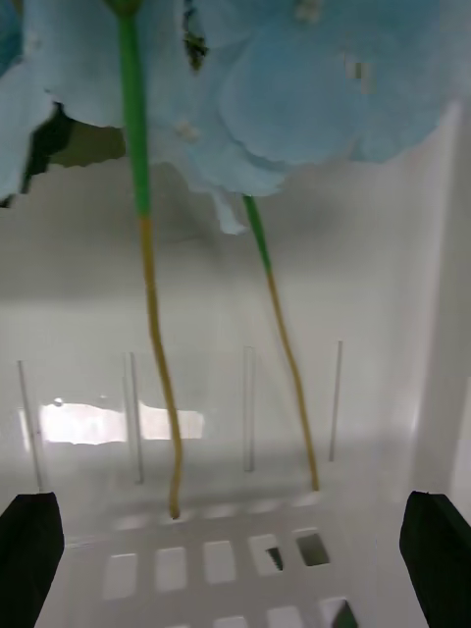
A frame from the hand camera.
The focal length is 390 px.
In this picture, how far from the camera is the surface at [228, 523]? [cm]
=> 21.1
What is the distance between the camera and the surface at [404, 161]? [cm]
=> 18.8
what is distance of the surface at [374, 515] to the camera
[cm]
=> 21.7
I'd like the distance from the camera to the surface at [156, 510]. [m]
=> 0.209
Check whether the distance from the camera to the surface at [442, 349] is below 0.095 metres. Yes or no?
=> no
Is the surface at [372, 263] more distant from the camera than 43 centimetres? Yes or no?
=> no
